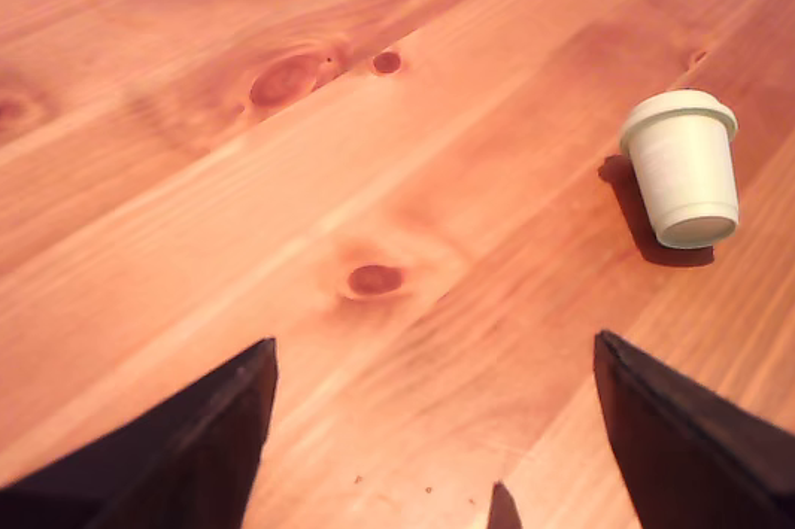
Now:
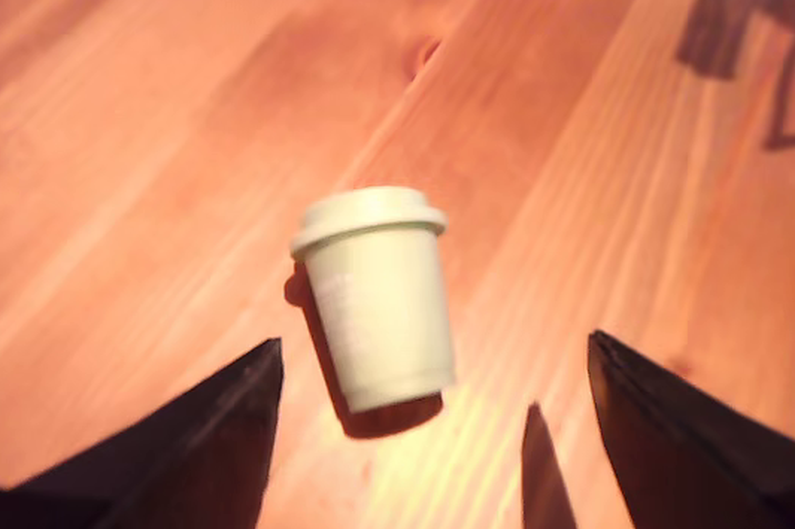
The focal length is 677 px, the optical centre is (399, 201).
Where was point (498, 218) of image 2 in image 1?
[752, 161]
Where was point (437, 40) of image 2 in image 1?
[705, 50]
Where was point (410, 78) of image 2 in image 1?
[685, 68]
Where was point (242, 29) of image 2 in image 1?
[564, 22]
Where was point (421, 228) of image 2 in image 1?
[720, 121]
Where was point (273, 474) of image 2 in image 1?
[594, 267]
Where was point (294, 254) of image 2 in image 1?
[628, 130]
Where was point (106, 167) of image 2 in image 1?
[479, 83]
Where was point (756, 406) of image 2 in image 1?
out of view
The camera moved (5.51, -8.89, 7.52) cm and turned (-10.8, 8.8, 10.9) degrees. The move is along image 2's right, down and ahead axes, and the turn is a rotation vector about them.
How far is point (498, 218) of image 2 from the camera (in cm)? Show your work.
In image 1: (752, 161)
Lens distortion: small
With the camera's turn undone = (752, 161) rotated by (10.8, -8.8, -10.9) degrees = (614, -18)
Shift in y = -18 - 218 = -236 px
Pixels from centre = -18 - 201 = -219 px
Depth = (focal length · move down - pixels from centre · move ahead) / shift = (677 · (-8.89) - (-219) · 7.52) / (-236) = (-6018.53 - (-1646.88)) / (-236) = -4371.65 / (-236) = 18.5 cm
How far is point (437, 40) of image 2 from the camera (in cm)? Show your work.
In image 1: (705, 50)
Lens distortion: small
With the camera's turn undone = (705, 50) rotated by (10.8, -8.8, -10.9) degrees = (558, -127)
Shift in y = -127 - 40 = -167 px
Pixels from centre = -127 - 201 = -328 px
Depth = (focal length · move down - pixels from centre · move ahead) / shift = (677 · (-8.89) - (-328) · 7.52) / (-167) = (-6018.53 - (-2466.56)) / (-167) = -3551.97 / (-167) = 21.3 cm
